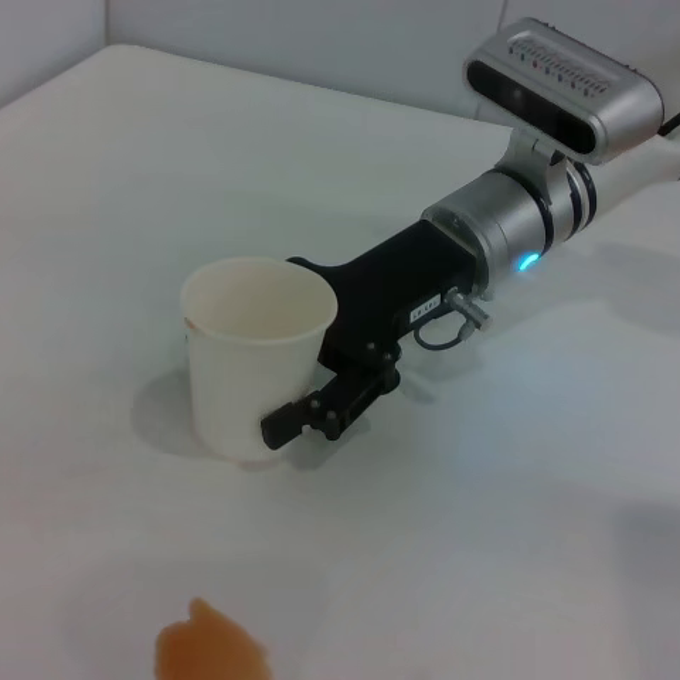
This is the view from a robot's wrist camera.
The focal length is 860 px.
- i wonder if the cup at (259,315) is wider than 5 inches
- no
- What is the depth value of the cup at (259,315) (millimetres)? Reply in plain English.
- From the lens, the cup at (259,315) is about 422 millimetres away.
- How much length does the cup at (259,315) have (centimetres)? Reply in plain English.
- The overall length of the cup at (259,315) works out to 9.9 centimetres.
